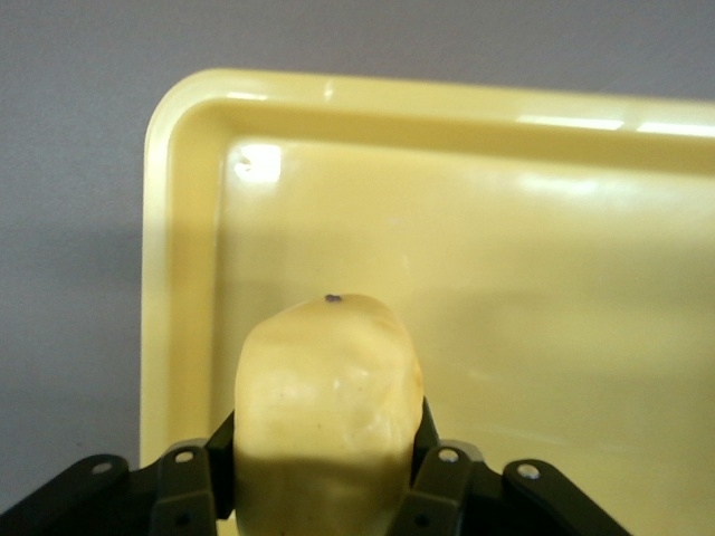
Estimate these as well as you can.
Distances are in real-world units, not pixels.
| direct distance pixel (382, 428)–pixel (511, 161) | 156 millimeters |
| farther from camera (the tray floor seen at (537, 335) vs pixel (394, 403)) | the tray floor seen at (537, 335) |
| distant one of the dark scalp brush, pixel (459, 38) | not found |
